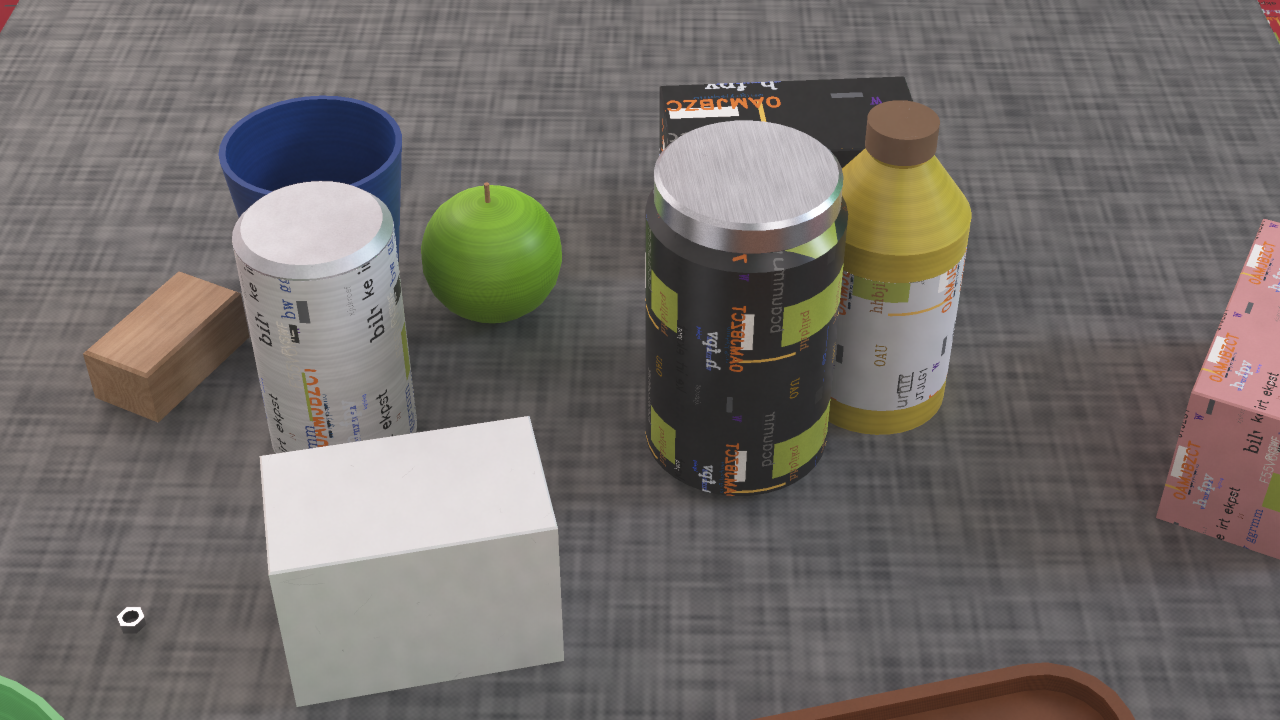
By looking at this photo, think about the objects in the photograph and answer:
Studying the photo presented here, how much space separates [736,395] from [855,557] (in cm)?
8.9

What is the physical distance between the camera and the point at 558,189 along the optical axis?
0.93 m

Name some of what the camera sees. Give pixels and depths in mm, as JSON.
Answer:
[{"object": "jar", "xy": [742, 305], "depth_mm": 678}, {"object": "can", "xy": [325, 315], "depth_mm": 696}]

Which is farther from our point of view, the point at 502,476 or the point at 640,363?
the point at 640,363

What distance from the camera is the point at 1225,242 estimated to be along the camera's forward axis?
2.939 feet

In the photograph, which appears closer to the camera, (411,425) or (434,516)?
(434,516)

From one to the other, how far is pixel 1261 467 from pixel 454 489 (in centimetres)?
32.9

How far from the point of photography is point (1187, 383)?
81.2 centimetres

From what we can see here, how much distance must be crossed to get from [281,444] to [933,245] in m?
0.30

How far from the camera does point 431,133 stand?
974mm

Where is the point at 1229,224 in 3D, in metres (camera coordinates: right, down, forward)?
(0.312, -0.072, 0.908)

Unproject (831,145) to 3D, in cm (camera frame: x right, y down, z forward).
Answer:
(9.3, -10.4, 83.0)

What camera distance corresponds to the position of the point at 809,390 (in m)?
0.72

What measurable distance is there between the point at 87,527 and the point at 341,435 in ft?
0.39

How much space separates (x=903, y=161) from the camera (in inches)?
27.93

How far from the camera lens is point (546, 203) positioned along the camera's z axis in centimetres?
92.3

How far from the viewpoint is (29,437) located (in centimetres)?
78.5

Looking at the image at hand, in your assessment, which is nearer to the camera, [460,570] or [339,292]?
[460,570]
